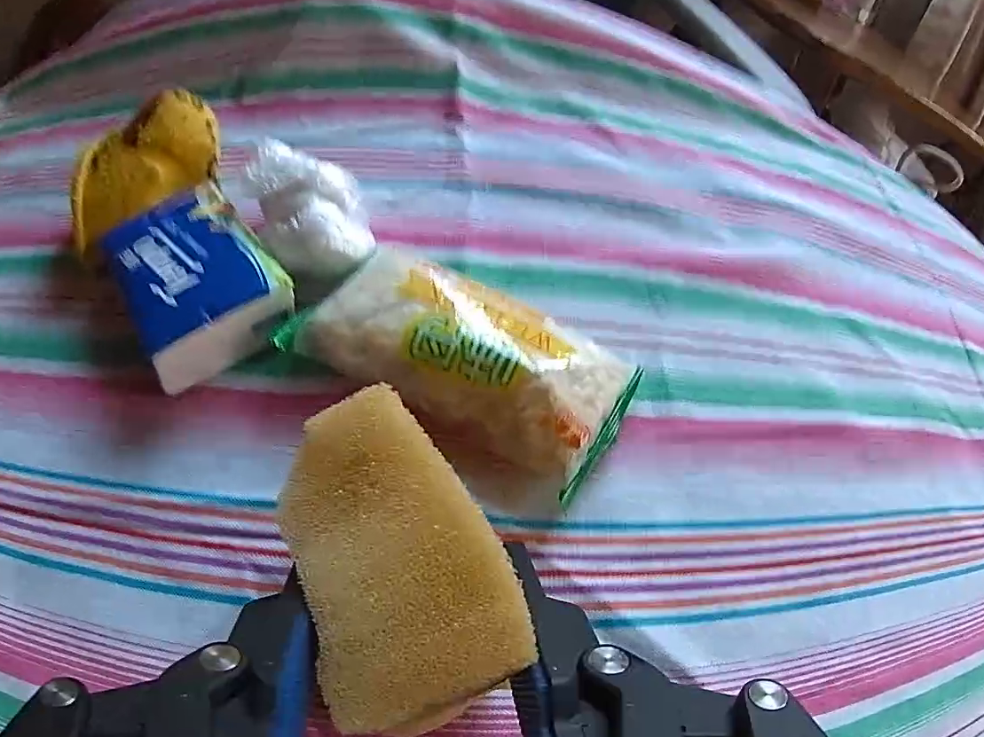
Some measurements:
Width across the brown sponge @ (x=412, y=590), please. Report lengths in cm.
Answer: Just about 3.7 cm.
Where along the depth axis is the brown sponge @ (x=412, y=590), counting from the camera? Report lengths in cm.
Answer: Around 9.3 cm.
